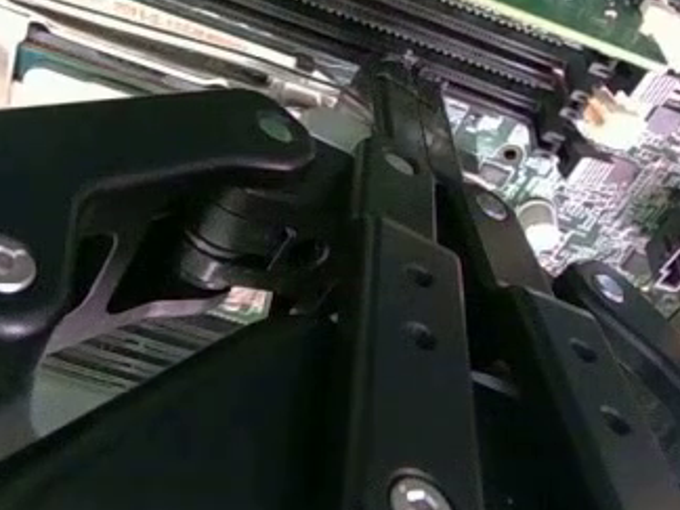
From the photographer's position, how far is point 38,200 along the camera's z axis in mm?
82

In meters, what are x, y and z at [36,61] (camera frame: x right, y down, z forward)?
(-0.059, -0.038, 0.159)

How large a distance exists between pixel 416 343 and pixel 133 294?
0.040 m

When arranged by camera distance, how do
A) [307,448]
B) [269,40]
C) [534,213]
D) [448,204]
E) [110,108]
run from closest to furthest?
[307,448] → [110,108] → [448,204] → [269,40] → [534,213]

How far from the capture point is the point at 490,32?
148mm

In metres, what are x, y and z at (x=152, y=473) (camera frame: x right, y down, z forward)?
(-0.015, 0.017, 0.068)

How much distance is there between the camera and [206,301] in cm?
11.2

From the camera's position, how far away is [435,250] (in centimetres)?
10.1

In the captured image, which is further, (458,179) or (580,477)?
(458,179)

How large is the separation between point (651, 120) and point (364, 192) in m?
0.081

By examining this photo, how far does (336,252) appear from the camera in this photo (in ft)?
0.340

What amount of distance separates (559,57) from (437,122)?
2.8 cm

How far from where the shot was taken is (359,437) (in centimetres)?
7.1

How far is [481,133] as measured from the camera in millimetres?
170

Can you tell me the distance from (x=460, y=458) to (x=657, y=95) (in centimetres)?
9.0

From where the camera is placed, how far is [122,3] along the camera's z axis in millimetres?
153

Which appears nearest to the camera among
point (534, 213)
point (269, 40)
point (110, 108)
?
point (110, 108)

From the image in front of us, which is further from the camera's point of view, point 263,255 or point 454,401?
point 263,255

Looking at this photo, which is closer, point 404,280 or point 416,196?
point 404,280

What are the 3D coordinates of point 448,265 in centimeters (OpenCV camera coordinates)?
(1.3, 0.1, 9.9)

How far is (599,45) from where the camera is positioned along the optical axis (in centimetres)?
11.7

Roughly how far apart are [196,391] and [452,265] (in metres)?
0.037
